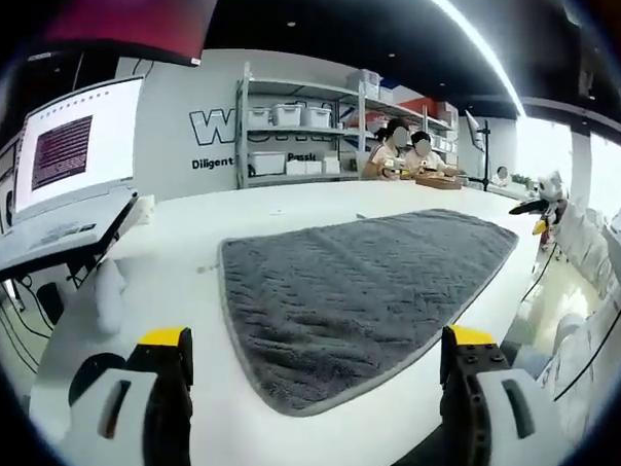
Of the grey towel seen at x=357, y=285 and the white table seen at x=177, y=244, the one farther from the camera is the white table.
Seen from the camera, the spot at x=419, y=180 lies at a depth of 145 cm.
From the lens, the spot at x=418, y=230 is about 45 cm away.
